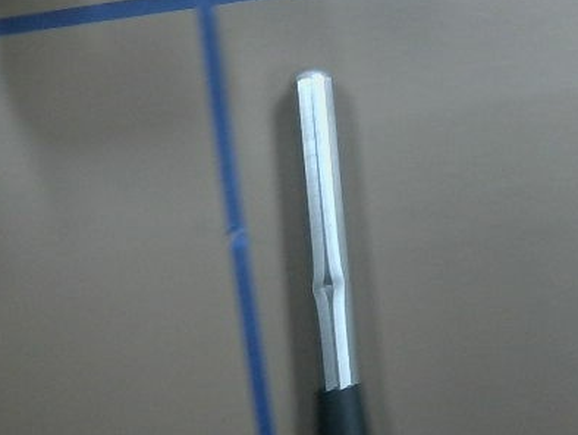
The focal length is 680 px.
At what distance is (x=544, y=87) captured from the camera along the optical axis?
0.383 metres

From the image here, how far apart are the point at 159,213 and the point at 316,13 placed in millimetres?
143

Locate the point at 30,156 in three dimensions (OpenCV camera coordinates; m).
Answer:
(-0.143, -0.034, 0.391)

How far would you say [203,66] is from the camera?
389 millimetres

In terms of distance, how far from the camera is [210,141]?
1.273 feet

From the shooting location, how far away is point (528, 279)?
1.250 ft

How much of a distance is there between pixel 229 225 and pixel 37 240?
0.349 feet

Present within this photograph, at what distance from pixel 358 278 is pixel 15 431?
209 millimetres

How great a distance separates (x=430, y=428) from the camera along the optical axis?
0.381m

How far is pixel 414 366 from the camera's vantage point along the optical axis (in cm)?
38.2

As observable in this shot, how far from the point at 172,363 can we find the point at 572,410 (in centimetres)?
22.9

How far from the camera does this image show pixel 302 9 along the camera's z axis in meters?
0.388

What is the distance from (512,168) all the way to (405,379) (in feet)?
0.443

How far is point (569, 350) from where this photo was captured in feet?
1.246

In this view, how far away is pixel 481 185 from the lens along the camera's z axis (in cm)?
38.3

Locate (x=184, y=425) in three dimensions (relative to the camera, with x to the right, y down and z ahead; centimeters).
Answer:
(-5.8, 11.6, 38.6)

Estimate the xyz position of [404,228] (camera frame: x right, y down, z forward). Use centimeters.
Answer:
(6.5, 0.6, 38.4)

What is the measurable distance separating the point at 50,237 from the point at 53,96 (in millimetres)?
78
